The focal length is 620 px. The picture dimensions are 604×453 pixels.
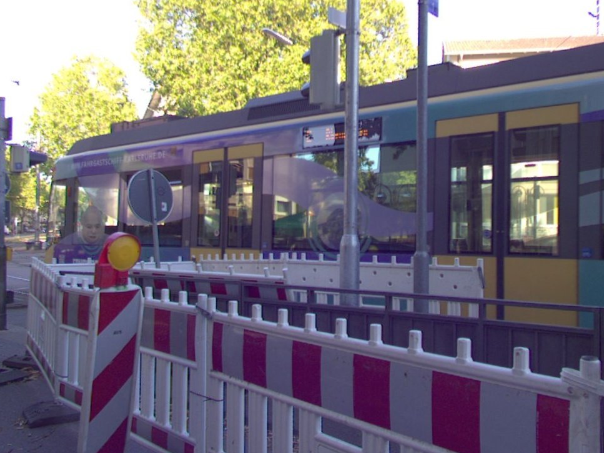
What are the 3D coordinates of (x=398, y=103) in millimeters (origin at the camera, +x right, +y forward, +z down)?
(1118, 7182, -1387)

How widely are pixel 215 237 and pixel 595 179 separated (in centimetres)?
644

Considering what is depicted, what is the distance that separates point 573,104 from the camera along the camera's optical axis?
584 centimetres

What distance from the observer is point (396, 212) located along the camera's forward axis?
710cm

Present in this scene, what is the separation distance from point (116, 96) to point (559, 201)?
61.3m

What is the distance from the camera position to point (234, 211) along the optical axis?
8.89 m

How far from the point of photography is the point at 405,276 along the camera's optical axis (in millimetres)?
6087

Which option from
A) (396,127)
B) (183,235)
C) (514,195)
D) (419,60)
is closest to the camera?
(419,60)

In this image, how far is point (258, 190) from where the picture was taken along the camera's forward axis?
8600mm

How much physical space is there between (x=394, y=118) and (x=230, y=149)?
2807 mm

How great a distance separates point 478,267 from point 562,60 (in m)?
2.17

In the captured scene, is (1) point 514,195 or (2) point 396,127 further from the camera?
(2) point 396,127

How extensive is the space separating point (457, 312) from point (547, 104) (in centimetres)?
215

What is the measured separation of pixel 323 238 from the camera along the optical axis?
25.7ft

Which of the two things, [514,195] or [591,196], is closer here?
[591,196]

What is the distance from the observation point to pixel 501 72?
6560mm

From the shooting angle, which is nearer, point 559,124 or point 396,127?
point 559,124

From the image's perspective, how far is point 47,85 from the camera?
218 feet

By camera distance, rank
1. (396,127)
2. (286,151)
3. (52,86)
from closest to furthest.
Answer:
(396,127)
(286,151)
(52,86)

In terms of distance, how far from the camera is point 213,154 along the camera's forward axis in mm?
9221

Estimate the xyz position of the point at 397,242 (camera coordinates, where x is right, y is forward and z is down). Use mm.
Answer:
(1092, 7105, 177)

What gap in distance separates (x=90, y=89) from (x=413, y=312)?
61.3 m

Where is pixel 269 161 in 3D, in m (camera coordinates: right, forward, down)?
(-0.44, 8.46, -0.86)
